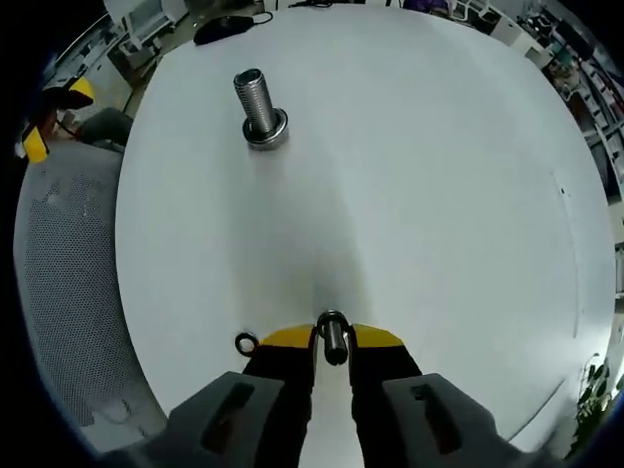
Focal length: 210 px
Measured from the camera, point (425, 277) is 13.5cm away.
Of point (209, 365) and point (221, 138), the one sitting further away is point (221, 138).
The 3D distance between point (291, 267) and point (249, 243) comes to 3.5cm.
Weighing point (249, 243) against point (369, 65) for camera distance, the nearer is point (249, 243).
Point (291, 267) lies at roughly 14.2cm from the camera.
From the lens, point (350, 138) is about 15.8cm away.
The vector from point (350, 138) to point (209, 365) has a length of 21.7cm.
